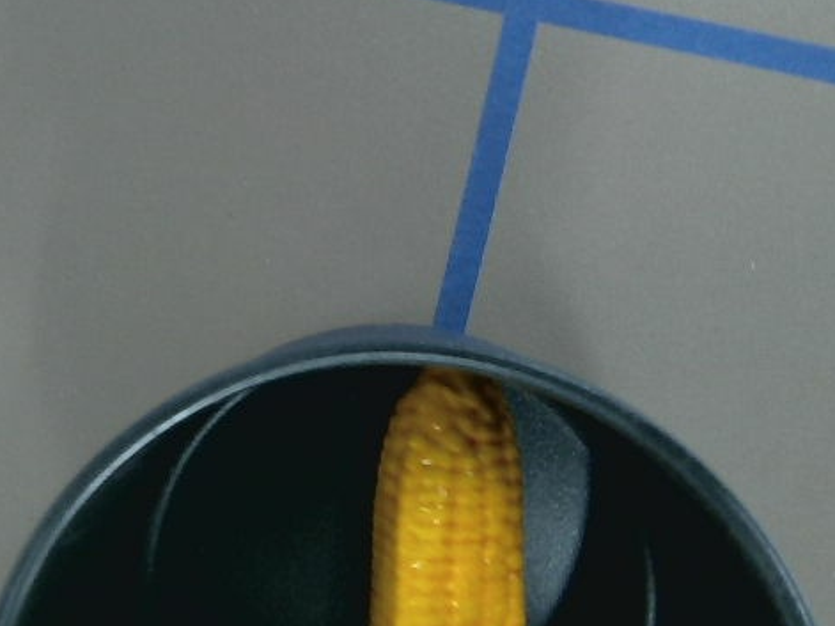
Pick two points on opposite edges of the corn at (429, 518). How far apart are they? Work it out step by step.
Real size: about 3.8 cm
Edges: (374, 518), (522, 518)
Size in the image = 522 - 374 = 148 px
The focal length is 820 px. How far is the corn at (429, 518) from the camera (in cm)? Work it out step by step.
Depth = focal length * real size / size in the image = 820 * 3.8 / 148 = 21.1 cm
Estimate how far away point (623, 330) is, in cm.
24.2
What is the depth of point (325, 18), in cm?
24.5
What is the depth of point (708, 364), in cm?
24.1
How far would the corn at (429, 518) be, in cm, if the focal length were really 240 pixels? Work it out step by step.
Depth = focal length * real size / size in the image = 240 * 3.8 / 148 = 6.2 cm
